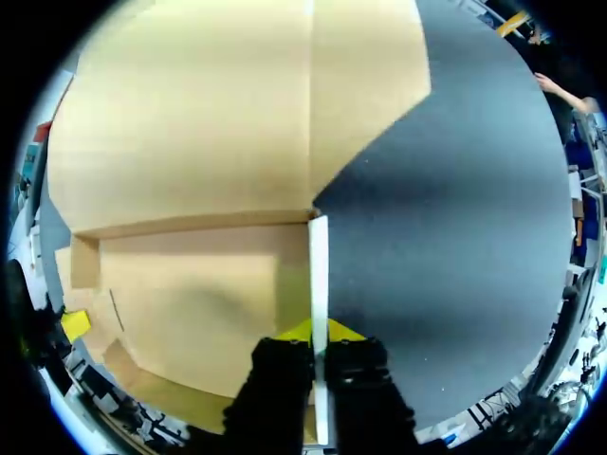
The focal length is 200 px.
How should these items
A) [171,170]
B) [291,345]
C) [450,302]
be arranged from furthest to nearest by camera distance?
[450,302] → [171,170] → [291,345]

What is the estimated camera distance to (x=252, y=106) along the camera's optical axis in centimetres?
9.1

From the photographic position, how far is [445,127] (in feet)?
0.328

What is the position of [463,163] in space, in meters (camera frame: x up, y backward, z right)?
(0.056, -0.103, 0.102)

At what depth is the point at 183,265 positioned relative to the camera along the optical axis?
102 mm

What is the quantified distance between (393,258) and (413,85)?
0.407ft

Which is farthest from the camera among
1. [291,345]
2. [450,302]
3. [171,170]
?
[450,302]

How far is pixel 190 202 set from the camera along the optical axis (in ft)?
0.312

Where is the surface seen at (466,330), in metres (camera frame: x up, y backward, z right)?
(-0.073, -0.119, 0.124)

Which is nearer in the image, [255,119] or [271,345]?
[271,345]

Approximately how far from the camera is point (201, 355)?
0.109 meters

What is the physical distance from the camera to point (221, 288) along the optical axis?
104 millimetres

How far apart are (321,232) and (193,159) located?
89 mm

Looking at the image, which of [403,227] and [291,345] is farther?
[403,227]

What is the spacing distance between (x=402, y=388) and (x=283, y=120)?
212 millimetres

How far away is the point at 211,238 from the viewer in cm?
10.1

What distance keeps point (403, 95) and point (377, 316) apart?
146 millimetres

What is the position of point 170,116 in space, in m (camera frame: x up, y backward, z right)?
(0.088, -0.088, -0.102)

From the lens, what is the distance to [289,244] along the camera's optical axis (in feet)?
0.336

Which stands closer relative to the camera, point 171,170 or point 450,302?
point 171,170

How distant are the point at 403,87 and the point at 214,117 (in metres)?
0.125

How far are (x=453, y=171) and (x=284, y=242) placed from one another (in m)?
0.119

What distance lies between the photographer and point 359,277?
0.359ft
